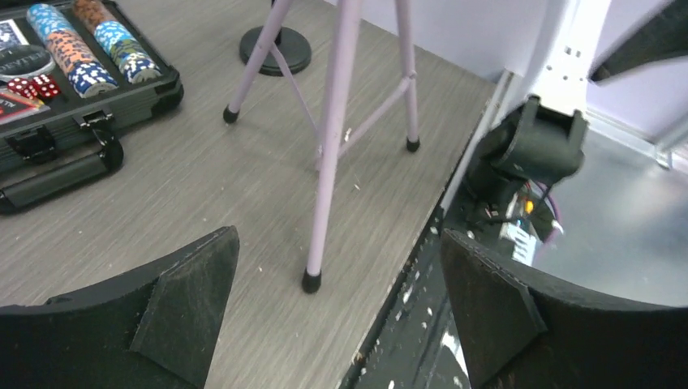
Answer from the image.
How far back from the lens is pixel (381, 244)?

The camera is 41.0 cm from pixel (381, 244).

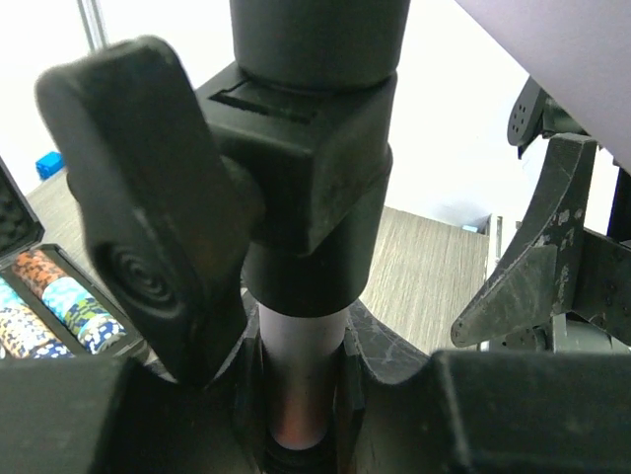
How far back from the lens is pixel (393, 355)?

The camera is 8.1 cm from pixel (393, 355).

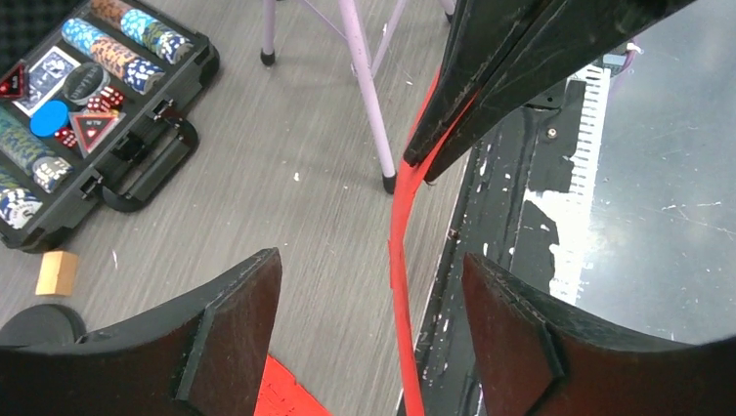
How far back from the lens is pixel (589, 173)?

The camera is 45.9 cm from pixel (589, 173).

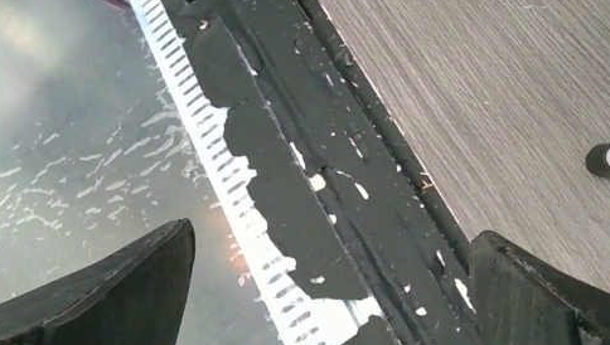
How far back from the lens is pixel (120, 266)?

The camera is 11.2 cm from pixel (120, 266).

